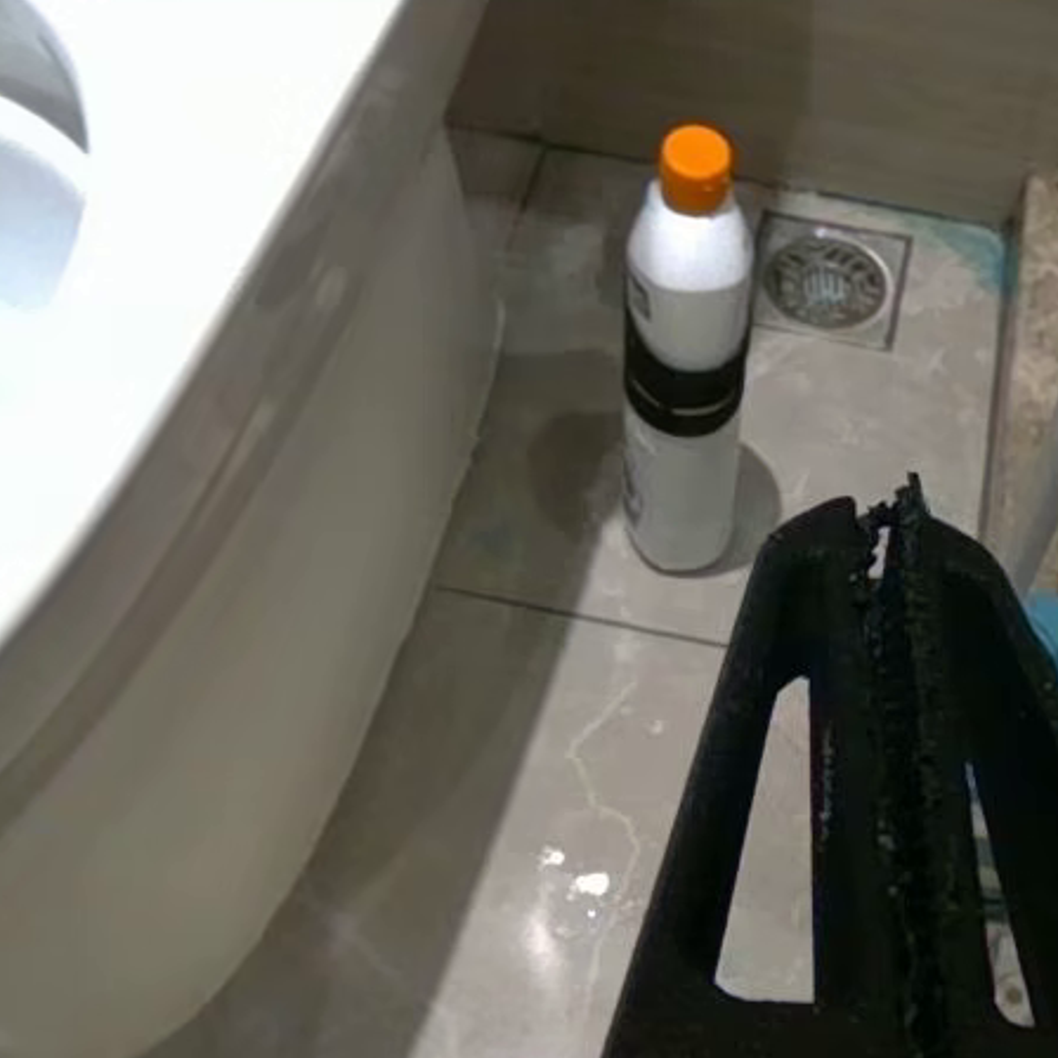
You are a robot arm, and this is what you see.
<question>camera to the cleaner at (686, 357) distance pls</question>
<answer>0.697 meters</answer>
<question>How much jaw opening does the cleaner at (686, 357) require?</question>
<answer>0.056 meters</answer>
